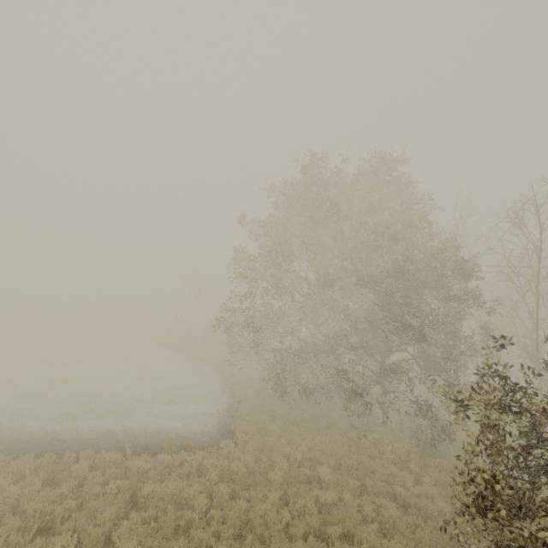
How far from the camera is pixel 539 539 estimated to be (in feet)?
13.8

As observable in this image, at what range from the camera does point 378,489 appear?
9.14 metres

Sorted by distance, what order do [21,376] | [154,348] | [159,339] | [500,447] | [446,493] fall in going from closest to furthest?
[500,447], [446,493], [21,376], [154,348], [159,339]

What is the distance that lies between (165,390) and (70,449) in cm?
996

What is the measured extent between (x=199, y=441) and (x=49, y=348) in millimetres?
24485

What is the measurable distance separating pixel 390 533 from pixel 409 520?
1129 mm

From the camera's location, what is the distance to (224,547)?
6.13 meters

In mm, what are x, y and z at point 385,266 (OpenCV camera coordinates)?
(6608, -430, 16203)

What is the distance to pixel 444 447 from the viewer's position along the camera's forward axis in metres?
13.1

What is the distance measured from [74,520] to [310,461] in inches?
301

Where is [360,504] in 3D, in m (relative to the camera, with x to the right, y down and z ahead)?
(2.75, 7.31, 8.68)

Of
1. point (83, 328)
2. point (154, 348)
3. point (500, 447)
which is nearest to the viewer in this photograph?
point (500, 447)

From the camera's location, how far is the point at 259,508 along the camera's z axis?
758cm

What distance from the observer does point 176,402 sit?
650 inches

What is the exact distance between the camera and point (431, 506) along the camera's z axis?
8602 mm

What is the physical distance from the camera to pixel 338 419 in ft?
54.0

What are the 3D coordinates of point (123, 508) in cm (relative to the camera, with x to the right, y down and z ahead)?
(-411, 640, 749)

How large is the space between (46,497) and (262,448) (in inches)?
275

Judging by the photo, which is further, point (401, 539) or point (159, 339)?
point (159, 339)

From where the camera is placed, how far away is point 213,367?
85.8ft

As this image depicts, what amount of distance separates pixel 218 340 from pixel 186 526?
2880 cm

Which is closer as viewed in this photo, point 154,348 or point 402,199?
point 402,199

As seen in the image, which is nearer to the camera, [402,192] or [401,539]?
[401,539]
